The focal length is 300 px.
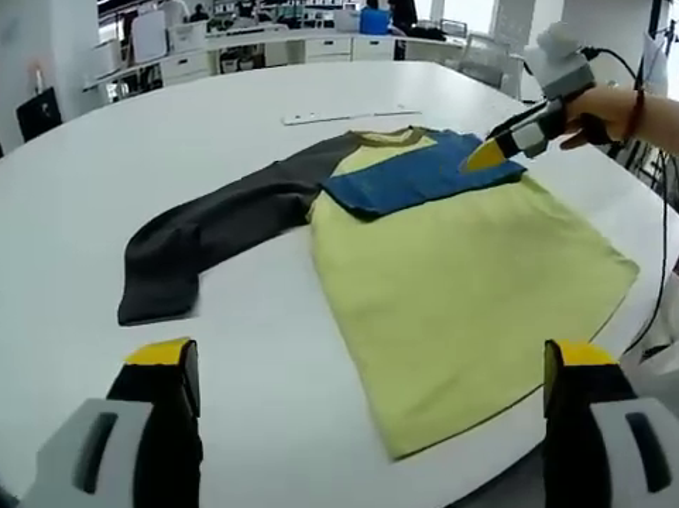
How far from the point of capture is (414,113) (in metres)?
0.563

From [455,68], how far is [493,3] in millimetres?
2617

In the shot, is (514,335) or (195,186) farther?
(195,186)

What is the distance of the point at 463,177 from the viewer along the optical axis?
14.68 inches

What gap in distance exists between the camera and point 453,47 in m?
2.336

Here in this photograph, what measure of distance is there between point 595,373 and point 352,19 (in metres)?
3.083

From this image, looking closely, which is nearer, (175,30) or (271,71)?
(271,71)

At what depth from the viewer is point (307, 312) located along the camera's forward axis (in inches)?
9.81

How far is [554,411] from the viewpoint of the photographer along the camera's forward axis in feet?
0.210

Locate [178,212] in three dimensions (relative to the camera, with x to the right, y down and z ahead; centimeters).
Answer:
(-19.0, -4.3, 31.1)

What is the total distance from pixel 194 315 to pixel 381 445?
18.8cm

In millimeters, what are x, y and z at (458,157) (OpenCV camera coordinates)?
(178, -144, 407)

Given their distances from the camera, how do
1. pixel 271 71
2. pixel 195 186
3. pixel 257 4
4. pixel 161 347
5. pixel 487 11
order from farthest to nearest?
pixel 257 4, pixel 487 11, pixel 271 71, pixel 195 186, pixel 161 347

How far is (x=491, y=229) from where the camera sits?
0.313 meters

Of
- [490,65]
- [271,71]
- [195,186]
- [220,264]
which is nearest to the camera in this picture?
[220,264]

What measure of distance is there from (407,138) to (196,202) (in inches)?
13.02

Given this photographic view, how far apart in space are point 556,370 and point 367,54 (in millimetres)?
2665

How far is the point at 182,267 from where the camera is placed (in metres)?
0.268

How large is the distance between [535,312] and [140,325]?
369 mm

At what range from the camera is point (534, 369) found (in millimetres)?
193

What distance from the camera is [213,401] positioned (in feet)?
0.625

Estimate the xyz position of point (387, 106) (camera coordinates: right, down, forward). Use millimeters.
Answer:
(101, -321, 589)

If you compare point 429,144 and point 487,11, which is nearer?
point 429,144
